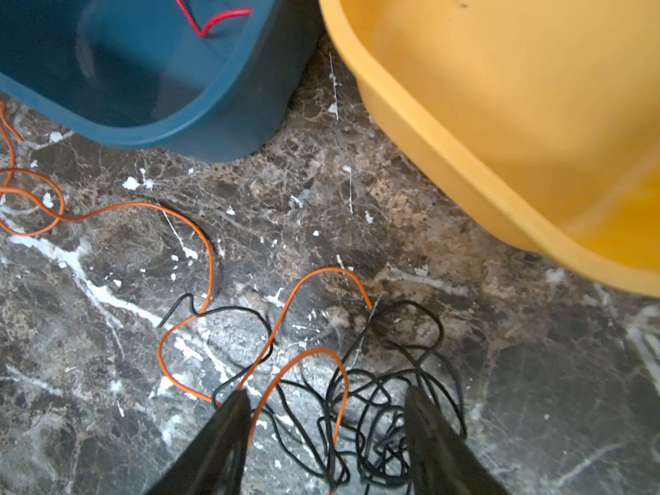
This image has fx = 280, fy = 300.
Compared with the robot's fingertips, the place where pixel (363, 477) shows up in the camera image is lower.
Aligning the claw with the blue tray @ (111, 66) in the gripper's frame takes 12.7 centimetres left and 10.3 centimetres up.
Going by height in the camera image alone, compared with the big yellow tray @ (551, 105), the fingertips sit lower.
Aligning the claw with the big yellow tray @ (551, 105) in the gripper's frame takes 10.7 centimetres right and 8.4 centimetres up.
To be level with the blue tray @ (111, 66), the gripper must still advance 13.2 centimetres.
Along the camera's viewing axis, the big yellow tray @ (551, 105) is 12.9 centimetres out.
